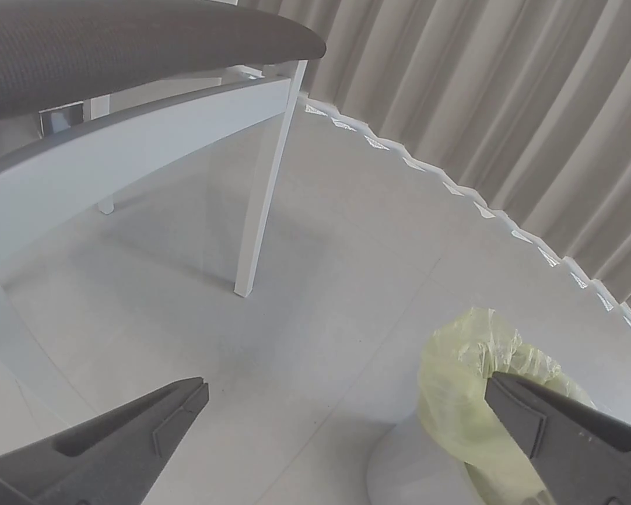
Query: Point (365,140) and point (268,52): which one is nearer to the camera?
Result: point (268,52)
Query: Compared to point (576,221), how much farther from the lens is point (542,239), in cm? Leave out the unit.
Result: 16.4
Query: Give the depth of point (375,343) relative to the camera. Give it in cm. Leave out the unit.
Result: 57.1
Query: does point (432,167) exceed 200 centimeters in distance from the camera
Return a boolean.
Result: False
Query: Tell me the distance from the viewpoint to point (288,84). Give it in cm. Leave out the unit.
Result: 30.5
